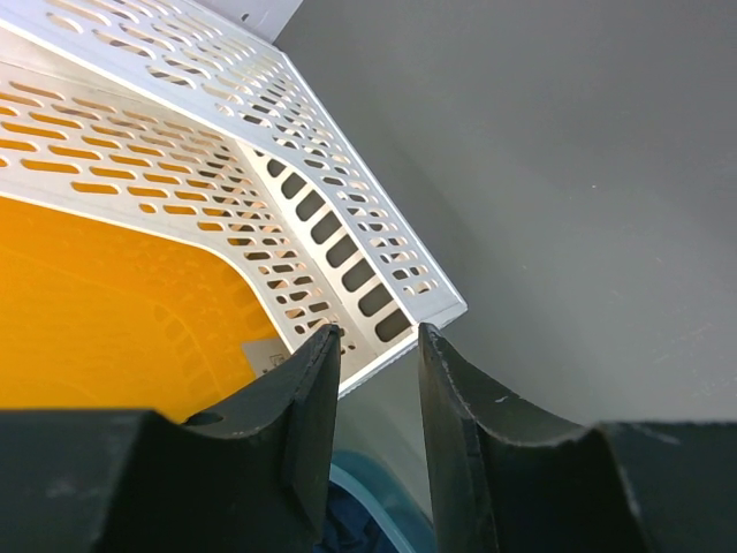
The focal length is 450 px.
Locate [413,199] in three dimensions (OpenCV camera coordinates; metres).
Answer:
(0.029, -0.057, 0.331)

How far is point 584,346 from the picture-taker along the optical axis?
0.945 ft

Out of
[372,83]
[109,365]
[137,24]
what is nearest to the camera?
[137,24]

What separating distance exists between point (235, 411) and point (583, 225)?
10.35 inches

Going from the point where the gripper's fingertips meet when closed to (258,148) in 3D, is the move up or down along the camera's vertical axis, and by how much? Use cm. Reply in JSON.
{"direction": "up", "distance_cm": 8.7}

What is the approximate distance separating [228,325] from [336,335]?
0.193 m

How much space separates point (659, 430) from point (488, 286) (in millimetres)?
285

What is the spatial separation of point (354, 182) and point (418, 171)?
1.95 inches

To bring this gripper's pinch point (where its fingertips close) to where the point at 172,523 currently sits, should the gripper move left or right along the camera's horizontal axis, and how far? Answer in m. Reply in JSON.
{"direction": "left", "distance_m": 0.018}

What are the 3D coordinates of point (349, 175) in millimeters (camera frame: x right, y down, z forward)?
(-17, -70, 311)

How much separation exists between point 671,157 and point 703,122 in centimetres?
2.3

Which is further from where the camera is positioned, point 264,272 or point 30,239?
point 264,272

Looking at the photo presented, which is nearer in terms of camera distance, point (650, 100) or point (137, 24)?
point (137, 24)

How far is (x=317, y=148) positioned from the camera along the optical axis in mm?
296

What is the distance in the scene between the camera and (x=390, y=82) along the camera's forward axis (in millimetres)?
331

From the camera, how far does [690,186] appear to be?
255mm

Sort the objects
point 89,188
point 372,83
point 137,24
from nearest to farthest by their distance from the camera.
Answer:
point 137,24, point 89,188, point 372,83

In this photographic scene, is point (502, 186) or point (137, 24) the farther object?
point (502, 186)

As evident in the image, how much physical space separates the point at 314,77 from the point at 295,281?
0.539ft

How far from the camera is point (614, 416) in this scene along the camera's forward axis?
28.3 centimetres

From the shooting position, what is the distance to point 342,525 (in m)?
0.355

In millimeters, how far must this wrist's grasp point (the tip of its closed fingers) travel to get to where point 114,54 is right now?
159

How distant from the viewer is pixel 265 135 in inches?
9.74

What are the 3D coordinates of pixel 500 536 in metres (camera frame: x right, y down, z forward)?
(0.016, 0.033, 0.056)

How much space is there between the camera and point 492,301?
31.2 centimetres

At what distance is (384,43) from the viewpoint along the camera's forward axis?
0.330 metres

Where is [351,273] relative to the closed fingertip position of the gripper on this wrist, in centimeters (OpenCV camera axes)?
(-1.9, -2.2, 20.7)
